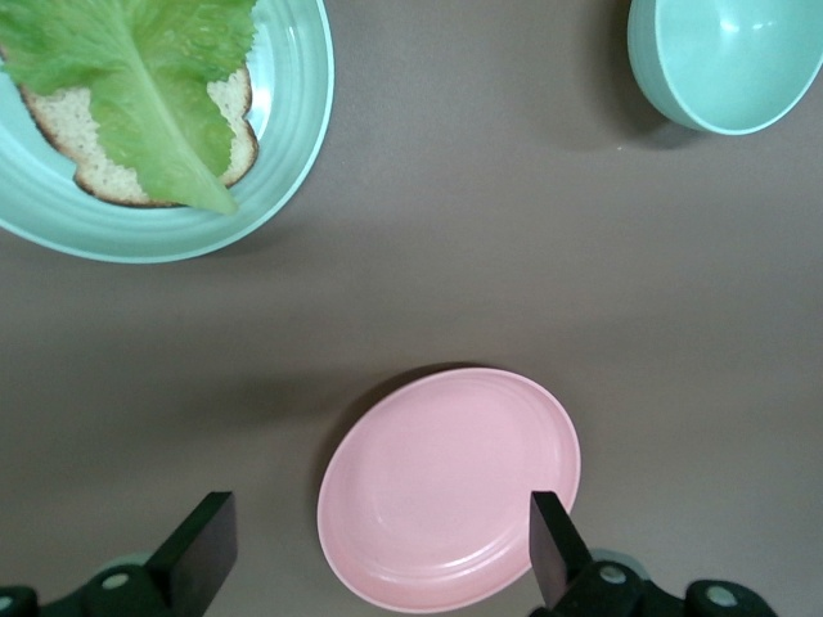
tcp to the round sky-blue plastic plate @ 44,208 along the approach axis, how far
9.1 centimetres

my fingertips and the pink plate @ 430,481: how far apart?
21.7 centimetres

So is the round sky-blue plastic plate @ 44,208 left of the fingers, or right of them?
left

Homework: given the wrist camera view, must the robot's hand move up or down to point directly at the round sky-blue plastic plate @ 44,208?
up

